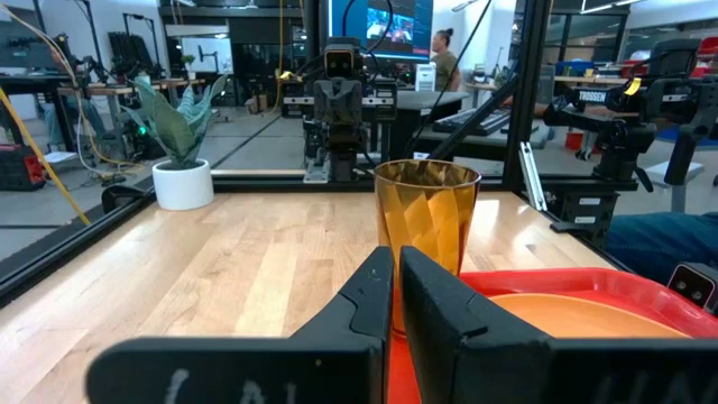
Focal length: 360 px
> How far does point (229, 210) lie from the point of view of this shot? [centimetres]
65.2 centimetres
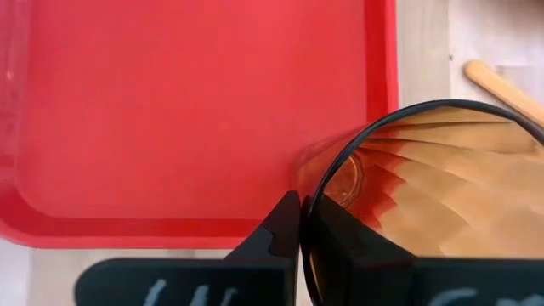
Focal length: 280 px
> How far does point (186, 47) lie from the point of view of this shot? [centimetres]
25.1 centimetres
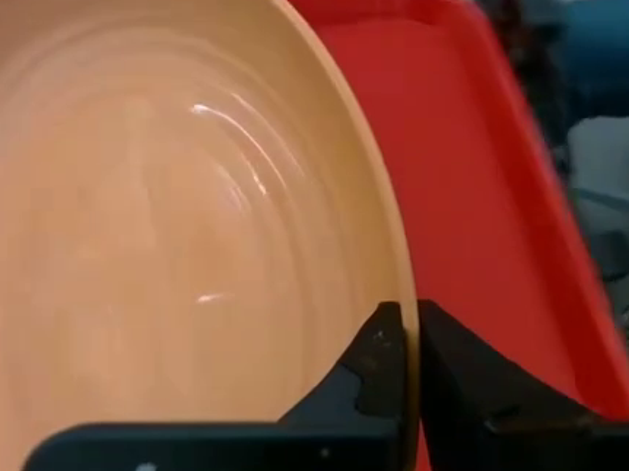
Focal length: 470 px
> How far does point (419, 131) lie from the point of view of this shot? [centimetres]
30.2 centimetres
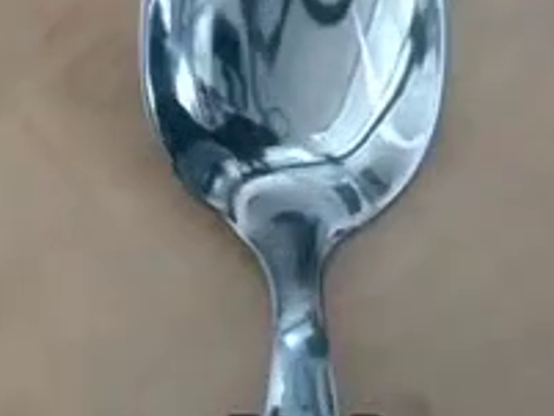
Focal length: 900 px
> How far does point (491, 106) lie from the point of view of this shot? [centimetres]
12.4 centimetres
